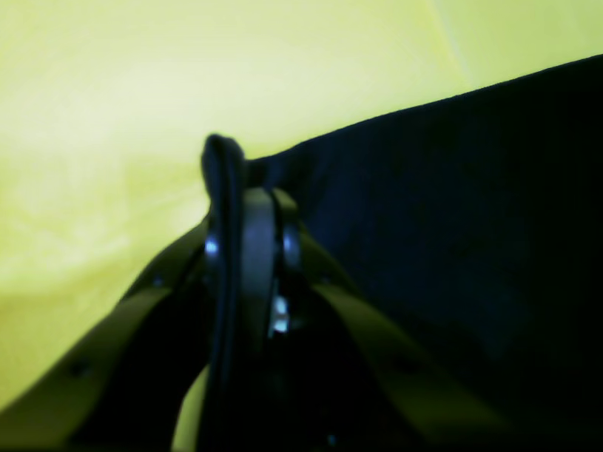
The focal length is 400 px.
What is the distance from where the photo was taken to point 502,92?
0.680 ft

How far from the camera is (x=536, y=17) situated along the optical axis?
235mm

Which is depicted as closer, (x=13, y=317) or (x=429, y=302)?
(x=13, y=317)

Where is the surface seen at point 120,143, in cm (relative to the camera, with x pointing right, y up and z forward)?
(-6.2, 2.9, 13.3)

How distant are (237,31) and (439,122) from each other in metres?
0.095

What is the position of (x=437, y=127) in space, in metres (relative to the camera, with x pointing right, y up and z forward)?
(0.058, 0.043, 0.187)

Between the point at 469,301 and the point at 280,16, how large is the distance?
139 millimetres

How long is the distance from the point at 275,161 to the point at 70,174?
7.2cm

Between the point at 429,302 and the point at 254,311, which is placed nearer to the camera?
the point at 254,311

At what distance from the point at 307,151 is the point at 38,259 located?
0.334 feet

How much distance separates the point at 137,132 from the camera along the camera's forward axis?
0.446 feet

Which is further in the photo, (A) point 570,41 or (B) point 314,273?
(A) point 570,41

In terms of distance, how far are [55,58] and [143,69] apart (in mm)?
30

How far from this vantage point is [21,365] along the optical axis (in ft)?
0.348

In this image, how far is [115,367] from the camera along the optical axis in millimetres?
60

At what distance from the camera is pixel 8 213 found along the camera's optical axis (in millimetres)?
113

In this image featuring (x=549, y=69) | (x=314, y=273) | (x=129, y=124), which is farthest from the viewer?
(x=549, y=69)

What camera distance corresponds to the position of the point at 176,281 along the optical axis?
8.7cm

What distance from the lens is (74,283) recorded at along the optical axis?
117 mm

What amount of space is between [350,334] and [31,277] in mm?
99

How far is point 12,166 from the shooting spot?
117 millimetres

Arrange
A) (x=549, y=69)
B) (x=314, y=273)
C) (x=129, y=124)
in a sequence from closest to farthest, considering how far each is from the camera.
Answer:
(x=314, y=273) < (x=129, y=124) < (x=549, y=69)

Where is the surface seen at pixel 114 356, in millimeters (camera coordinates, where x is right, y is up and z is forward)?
(-31, -22, 63)
